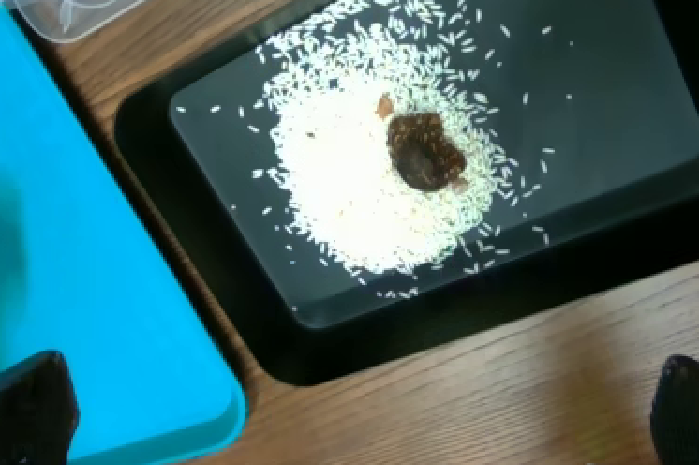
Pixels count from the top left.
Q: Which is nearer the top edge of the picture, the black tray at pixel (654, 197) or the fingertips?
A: the black tray at pixel (654, 197)
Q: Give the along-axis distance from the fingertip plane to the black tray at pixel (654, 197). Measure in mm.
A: 202
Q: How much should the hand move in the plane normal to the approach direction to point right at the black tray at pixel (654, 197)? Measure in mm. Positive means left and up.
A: -148, -72
